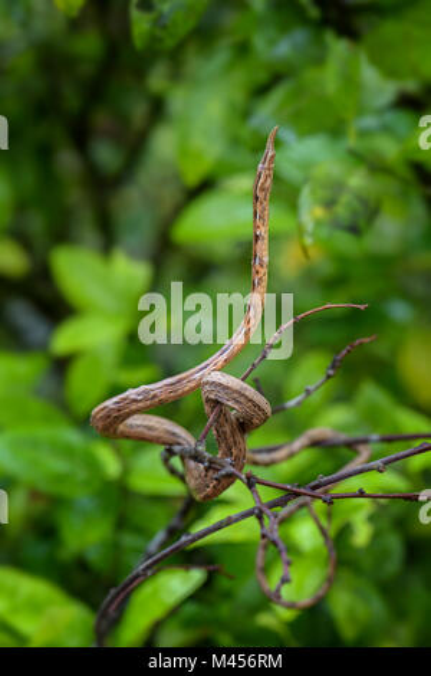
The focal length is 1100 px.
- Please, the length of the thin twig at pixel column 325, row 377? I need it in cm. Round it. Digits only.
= 9
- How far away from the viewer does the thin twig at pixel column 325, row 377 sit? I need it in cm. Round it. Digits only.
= 77
